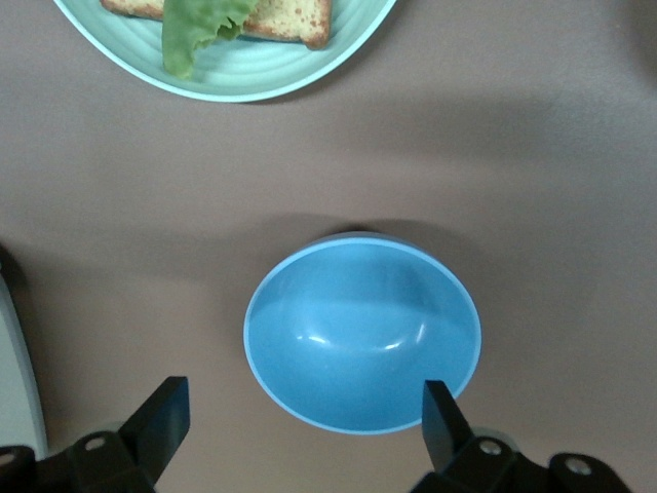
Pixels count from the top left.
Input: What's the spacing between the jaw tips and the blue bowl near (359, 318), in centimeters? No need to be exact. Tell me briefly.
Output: 12 centimeters in a straight line.
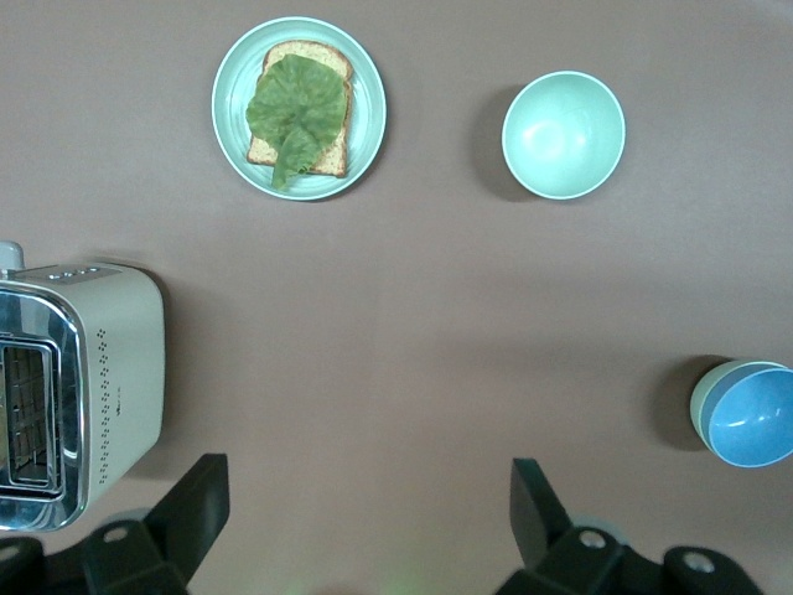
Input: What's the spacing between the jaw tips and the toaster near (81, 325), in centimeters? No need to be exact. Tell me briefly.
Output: 40 centimeters in a straight line.
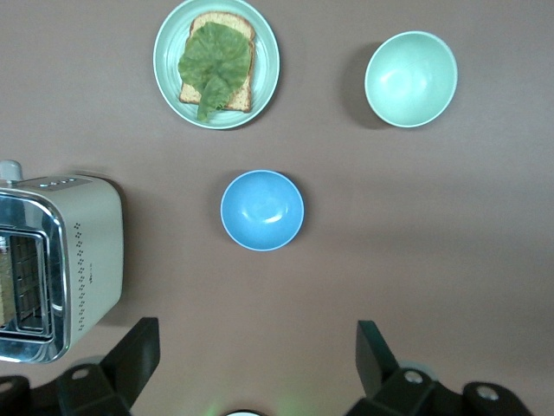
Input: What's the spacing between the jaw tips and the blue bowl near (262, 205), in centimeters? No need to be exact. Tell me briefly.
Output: 44 centimeters in a straight line.
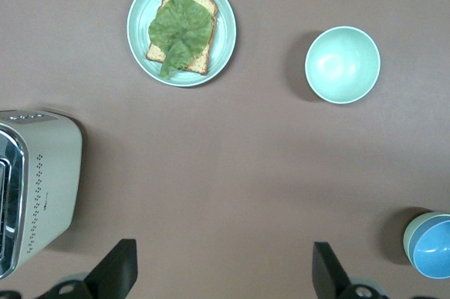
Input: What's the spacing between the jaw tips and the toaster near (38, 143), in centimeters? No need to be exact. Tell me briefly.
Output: 43 centimeters in a straight line.
